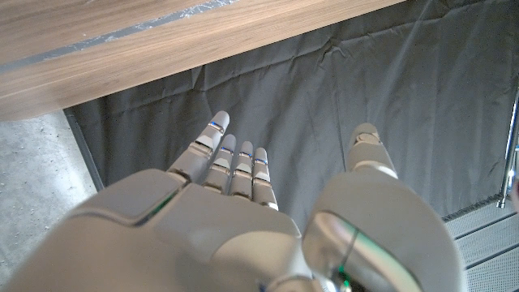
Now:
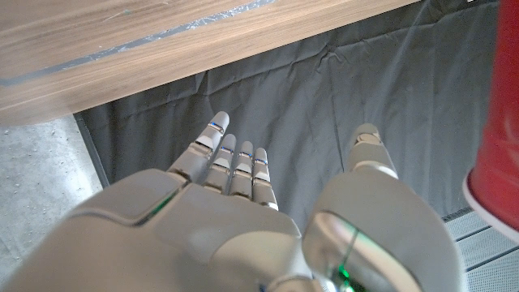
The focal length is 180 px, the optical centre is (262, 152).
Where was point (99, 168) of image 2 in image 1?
[91, 166]
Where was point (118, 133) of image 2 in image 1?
[111, 130]
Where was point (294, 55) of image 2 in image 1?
[296, 49]
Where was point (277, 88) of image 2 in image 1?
[277, 84]
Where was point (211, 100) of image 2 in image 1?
[208, 96]
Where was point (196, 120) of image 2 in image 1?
[193, 117]
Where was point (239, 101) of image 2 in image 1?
[238, 98]
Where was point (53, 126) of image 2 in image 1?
[41, 122]
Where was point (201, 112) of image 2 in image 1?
[198, 109]
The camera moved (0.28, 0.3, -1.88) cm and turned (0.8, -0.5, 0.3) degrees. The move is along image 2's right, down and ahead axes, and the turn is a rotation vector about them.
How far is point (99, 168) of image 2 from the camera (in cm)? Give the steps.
Match in image 1: (91, 166)
Lens distortion: small
Without the rotation = (91, 166) rotated by (-0.8, 0.5, -0.3) degrees = (94, 169)
Parallax in x = 94 - 99 = -5 px, too small to triangulate
Depth by eye ≈ 55.1 cm
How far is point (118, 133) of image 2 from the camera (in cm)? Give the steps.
Match in image 1: (111, 130)
Lens distortion: small
Without the rotation = (111, 130) rotated by (-0.8, 0.5, -0.3) degrees = (114, 133)
Parallax in x = 114 - 118 = -4 px, too small to triangulate
Depth by eye ≈ 52.6 cm
